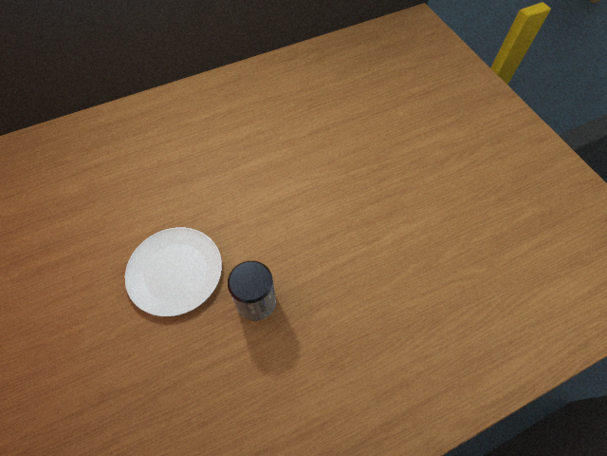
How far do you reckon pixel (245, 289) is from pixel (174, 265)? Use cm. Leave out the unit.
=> 20.9
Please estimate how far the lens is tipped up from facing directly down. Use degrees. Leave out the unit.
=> 28
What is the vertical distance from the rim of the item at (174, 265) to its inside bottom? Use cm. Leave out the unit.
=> 1.3
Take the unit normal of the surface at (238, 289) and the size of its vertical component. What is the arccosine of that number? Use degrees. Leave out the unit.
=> 1
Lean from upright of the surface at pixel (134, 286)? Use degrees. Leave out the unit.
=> 67
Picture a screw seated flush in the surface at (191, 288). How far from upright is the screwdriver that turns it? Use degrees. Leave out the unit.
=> 1
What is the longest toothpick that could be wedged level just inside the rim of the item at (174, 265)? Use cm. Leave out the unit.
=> 17.7
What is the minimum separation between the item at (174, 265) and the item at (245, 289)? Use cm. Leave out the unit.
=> 4.1
